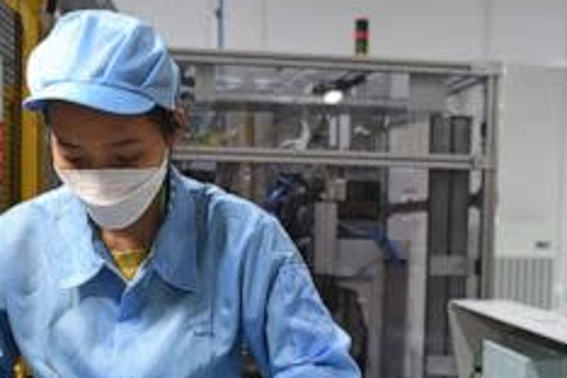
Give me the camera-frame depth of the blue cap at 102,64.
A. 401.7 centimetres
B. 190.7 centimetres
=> B
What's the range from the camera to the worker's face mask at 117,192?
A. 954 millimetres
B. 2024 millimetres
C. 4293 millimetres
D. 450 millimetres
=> B
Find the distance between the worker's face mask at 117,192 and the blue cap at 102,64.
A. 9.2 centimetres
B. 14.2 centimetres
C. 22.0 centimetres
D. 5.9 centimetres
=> C
